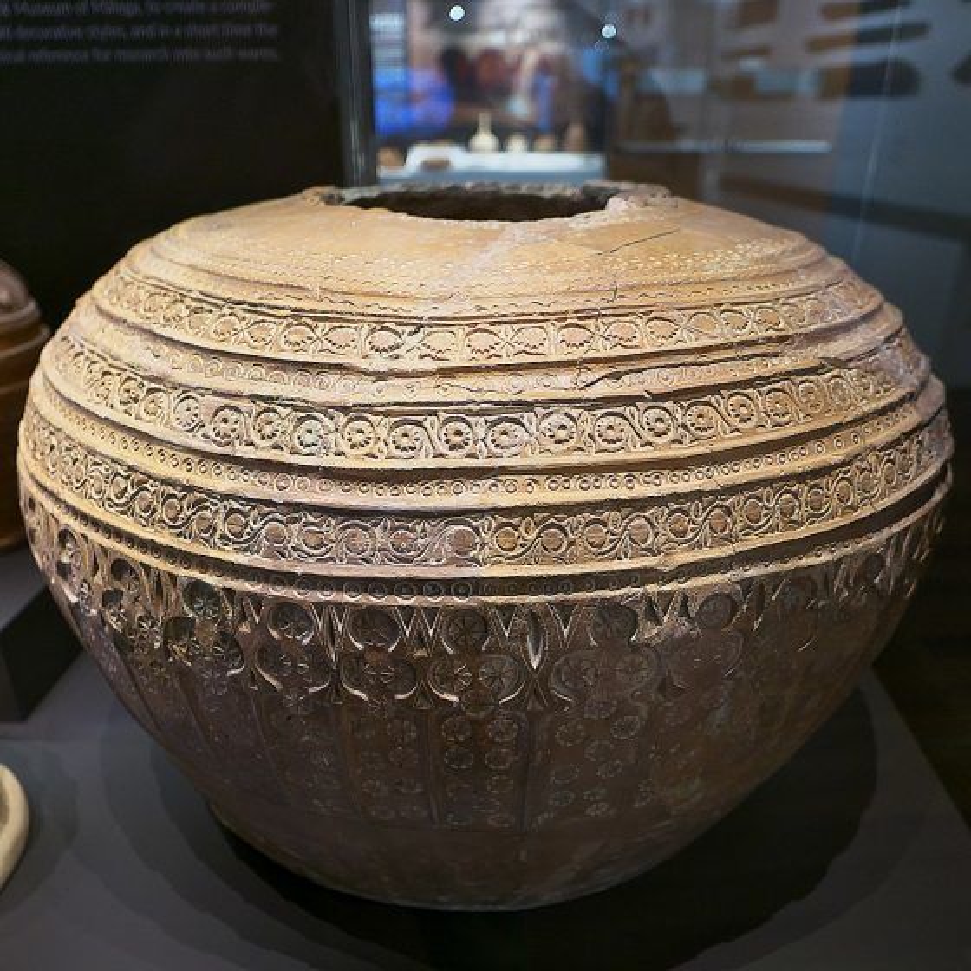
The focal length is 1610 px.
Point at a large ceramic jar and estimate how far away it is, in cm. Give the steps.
Location: (479, 517)
Edge pixels: (28, 524), (937, 510)
Size in the image = sqrt((937 - 28)^2 + (524 - 510)^2) = 909 px
True size: about 51.1 cm
Distance = focal length * true size / size in the image = 1610 * 51.1 / 909 = 90.5 cm
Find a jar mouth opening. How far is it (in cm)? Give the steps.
Location: (484, 200)
Edge pixels: (325, 200), (654, 189)
Size in the image = sqrt((654 - 325)^2 + (200 - 189)^2) = 329 px
True size: about 25.8 cm
Distance = focal length * true size / size in the image = 1610 * 25.8 / 329 = 126.3 cm
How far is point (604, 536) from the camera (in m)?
0.850
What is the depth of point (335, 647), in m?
0.871
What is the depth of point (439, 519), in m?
0.847
